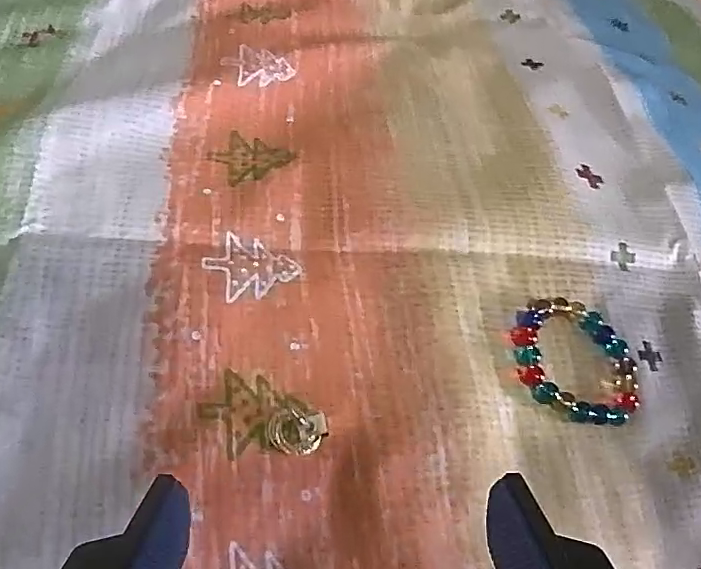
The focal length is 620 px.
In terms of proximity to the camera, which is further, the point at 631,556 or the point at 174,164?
the point at 174,164

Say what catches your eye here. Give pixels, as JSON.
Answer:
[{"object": "small gold ring", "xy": [294, 430]}]

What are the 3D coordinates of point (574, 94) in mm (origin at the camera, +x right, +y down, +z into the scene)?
(153, -133, 390)

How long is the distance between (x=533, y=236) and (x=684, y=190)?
0.461 feet

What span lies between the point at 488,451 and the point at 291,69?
238mm

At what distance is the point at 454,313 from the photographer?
0.27 meters

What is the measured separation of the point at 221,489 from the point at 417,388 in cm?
8.8

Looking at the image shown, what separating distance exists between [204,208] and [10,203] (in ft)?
0.30

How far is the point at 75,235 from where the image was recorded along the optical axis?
24.9 cm

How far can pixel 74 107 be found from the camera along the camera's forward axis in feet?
0.96

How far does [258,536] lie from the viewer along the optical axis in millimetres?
195

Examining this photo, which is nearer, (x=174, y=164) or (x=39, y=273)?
(x=39, y=273)

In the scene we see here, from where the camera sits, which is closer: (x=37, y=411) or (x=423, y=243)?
(x=37, y=411)

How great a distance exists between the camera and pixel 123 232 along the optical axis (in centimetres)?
25.7

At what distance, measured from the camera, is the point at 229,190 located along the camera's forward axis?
11.15 inches

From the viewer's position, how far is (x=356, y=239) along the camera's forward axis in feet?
0.92

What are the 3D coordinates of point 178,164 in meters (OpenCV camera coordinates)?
(-0.082, -0.059, 0.286)

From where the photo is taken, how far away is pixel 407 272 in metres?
0.28
